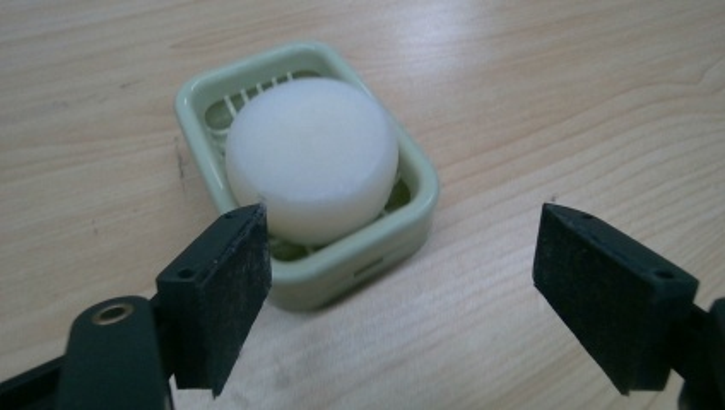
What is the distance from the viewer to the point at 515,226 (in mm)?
177

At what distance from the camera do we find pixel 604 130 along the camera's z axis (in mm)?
208

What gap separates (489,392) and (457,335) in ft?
0.075

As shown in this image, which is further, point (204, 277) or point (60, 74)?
point (60, 74)

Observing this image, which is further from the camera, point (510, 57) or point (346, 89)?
point (510, 57)

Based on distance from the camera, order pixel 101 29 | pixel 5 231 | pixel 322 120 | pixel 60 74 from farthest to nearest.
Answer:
pixel 101 29
pixel 60 74
pixel 5 231
pixel 322 120

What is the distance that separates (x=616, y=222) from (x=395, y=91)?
5.34 inches

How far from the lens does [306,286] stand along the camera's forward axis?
13.3 cm

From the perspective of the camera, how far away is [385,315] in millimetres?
155

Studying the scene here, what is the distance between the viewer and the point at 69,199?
7.04 inches

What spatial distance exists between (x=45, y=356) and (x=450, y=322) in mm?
161

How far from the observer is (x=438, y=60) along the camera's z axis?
0.775ft

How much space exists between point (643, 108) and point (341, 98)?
18.9 centimetres

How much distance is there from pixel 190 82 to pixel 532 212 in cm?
17.6

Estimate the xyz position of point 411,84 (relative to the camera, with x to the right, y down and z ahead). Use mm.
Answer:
(29, -73, 225)

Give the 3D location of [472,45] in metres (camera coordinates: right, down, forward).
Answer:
(0.073, -0.106, 0.245)

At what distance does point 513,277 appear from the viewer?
164 millimetres

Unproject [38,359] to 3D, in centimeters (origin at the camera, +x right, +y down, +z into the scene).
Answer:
(-12.6, 6.0, 14.3)

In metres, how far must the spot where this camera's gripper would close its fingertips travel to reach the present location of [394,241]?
0.031

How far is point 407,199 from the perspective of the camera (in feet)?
0.509

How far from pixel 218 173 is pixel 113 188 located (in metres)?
0.074

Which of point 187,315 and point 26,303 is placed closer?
point 187,315

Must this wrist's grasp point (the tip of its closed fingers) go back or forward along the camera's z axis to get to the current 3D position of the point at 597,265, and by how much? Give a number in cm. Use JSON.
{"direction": "back", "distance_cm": 3.9}

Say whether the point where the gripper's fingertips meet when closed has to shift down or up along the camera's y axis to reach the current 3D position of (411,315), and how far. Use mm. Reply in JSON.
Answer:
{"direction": "down", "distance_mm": 38}

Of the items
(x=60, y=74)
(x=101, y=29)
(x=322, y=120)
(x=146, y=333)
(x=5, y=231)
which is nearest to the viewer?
(x=146, y=333)

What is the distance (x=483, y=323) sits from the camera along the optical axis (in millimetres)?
153

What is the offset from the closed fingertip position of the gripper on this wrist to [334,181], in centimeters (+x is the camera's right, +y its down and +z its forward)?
(-2.0, -1.6, 1.6)
